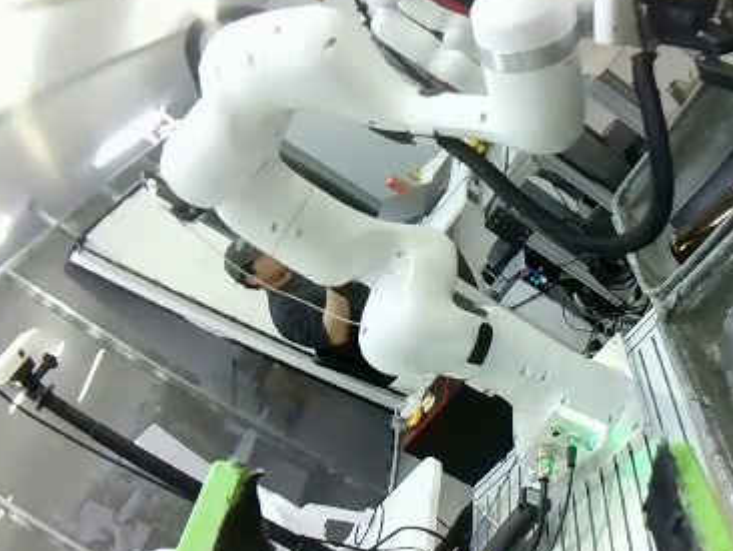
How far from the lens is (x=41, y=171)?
3704 mm

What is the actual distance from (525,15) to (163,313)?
12.097 feet

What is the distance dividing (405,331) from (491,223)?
63.65 inches

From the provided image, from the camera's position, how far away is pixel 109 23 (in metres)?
3.505

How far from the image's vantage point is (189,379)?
3.854 meters

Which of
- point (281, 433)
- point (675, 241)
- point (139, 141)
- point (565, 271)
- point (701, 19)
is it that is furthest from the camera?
point (139, 141)

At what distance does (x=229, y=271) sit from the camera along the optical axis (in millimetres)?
4254

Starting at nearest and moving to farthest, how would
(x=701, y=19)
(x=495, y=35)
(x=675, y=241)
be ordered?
(x=701, y=19)
(x=495, y=35)
(x=675, y=241)

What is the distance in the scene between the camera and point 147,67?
4.131 m

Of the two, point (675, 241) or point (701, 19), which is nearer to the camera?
point (701, 19)

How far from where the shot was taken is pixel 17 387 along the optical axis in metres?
0.637

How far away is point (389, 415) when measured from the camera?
441.9cm

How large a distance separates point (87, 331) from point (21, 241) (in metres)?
0.653

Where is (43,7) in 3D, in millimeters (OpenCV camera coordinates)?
(-1478, -1195, 2921)

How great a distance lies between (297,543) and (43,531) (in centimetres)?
272.4

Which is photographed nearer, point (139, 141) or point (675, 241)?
point (675, 241)

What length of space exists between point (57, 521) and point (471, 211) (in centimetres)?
223.6

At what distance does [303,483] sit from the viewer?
149.27 inches

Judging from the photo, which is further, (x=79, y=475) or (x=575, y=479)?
(x=79, y=475)

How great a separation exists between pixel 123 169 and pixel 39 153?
37.84 inches

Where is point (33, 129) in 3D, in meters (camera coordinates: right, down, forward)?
(-1.717, -0.738, 3.425)

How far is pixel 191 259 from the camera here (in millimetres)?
4313

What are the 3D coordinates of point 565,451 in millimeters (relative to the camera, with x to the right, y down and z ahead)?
(282, 254, 996)
